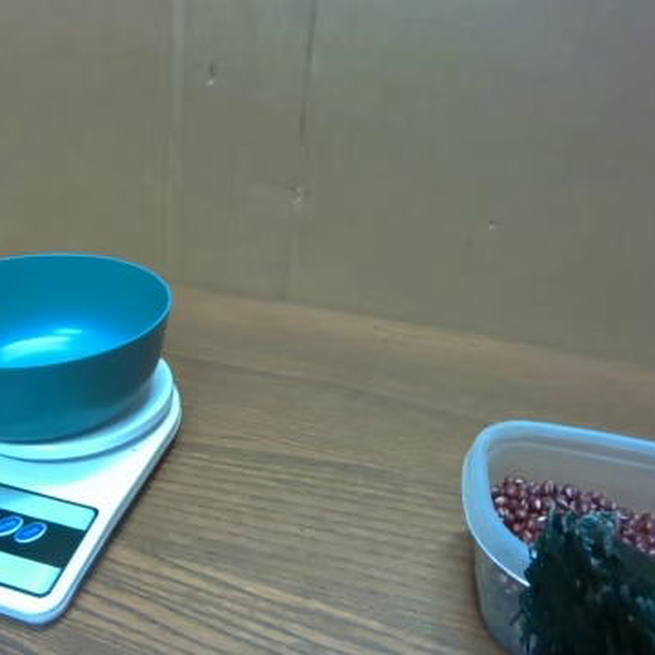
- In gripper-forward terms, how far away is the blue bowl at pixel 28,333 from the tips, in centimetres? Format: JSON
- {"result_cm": 32.8}
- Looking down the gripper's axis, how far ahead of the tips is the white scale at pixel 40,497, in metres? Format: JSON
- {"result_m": 0.187}
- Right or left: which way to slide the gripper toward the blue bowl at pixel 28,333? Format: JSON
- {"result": "left"}
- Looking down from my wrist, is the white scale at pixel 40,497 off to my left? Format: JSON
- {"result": true}
